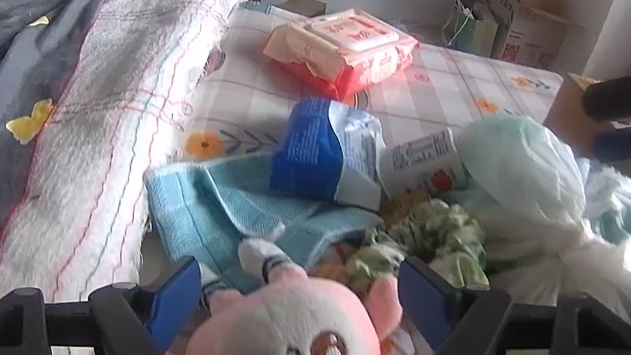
| the plush toy at (299,331) / the pale plastic bag at (526,185) distance | 6.8 inches |
| the pale plastic bag at (526,185) distance from viewpoint | 10.3 inches |
| required jaw opening for the blue-and-white wipes pack at (326,158) | 2.9 inches |
| larger camera distance the blue-and-white wipes pack at (326,158) or the cardboard box at (533,27) | The cardboard box |
| Euclidean the cardboard box at (533,27)–the blue-and-white wipes pack at (326,158) | 66.4 inches |
